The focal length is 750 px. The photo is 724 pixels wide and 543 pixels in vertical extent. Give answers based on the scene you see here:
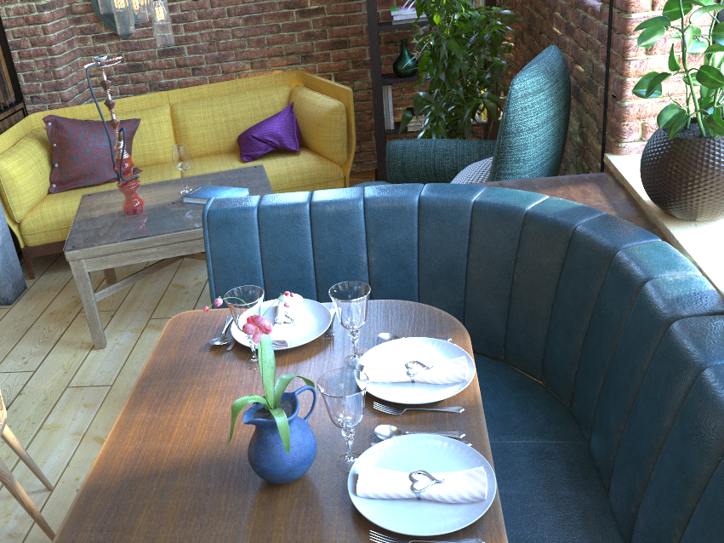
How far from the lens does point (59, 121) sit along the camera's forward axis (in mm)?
4058

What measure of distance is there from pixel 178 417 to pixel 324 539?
1.69ft

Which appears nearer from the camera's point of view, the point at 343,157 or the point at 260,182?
the point at 260,182

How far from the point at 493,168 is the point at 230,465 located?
1.47 metres

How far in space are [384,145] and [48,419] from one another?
2562mm

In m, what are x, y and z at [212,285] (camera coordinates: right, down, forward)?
(-0.49, 0.05, 2.43)

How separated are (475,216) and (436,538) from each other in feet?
3.83

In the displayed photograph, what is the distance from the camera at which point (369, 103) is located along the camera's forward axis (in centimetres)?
477

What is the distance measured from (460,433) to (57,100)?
150 inches

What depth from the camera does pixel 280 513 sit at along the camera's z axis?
1.38 meters

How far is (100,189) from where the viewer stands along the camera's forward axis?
4.10 metres

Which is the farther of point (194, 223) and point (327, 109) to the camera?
point (327, 109)

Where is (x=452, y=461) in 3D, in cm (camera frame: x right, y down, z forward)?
(17, 37, 147)

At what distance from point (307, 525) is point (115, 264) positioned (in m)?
2.07

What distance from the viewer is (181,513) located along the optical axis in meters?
1.39

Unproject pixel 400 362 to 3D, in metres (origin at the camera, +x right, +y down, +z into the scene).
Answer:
(0.09, 0.21, 1.80)

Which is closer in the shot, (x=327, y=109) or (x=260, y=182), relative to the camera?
(x=260, y=182)

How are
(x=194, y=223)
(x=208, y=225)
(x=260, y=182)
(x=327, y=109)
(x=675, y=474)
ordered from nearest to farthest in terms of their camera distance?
(x=675, y=474)
(x=208, y=225)
(x=194, y=223)
(x=260, y=182)
(x=327, y=109)

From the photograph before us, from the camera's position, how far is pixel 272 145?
14.1 ft

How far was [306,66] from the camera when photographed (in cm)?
468

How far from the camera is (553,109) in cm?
258

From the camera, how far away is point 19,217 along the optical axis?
3867 mm

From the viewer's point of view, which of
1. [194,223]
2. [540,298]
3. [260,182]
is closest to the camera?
[540,298]
